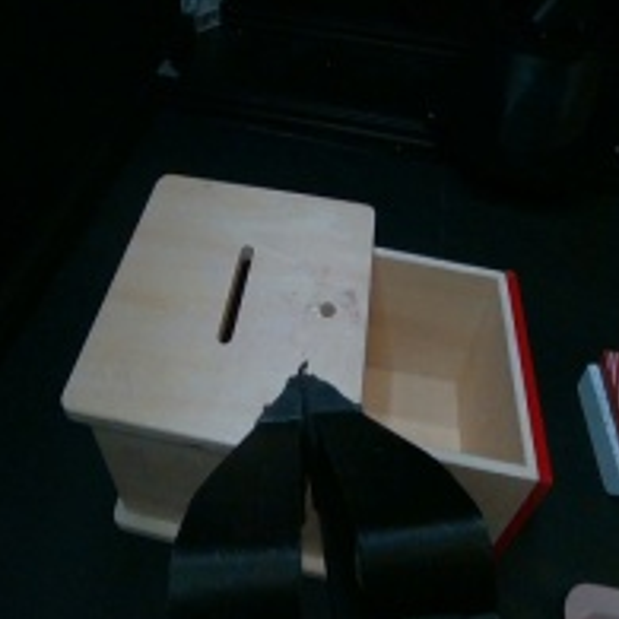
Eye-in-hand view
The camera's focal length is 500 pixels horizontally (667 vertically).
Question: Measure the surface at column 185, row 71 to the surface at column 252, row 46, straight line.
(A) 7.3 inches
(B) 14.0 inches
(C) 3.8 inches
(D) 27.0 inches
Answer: (C) 3.8 inches

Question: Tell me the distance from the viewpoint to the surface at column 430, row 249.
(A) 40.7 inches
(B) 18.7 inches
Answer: (B) 18.7 inches

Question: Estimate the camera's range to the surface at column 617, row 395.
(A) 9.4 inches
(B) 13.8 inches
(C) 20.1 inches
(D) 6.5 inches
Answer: (B) 13.8 inches

